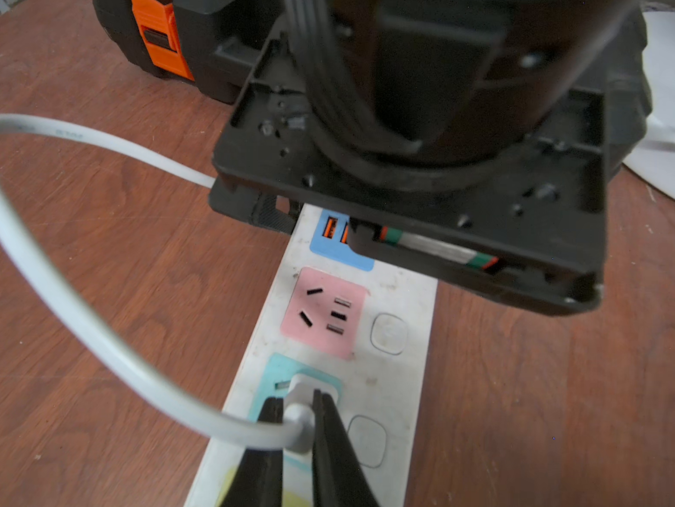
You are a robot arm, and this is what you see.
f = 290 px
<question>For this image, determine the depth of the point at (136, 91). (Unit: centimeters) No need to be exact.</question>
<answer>23 cm</answer>
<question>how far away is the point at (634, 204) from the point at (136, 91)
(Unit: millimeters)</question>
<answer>385 mm</answer>
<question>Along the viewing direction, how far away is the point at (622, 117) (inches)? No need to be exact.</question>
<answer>6 in</answer>
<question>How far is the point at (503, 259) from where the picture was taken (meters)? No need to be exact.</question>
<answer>0.08 m</answer>
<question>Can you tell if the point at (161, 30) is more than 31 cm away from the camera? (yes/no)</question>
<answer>No</answer>
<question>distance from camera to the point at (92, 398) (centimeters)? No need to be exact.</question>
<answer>14 cm</answer>
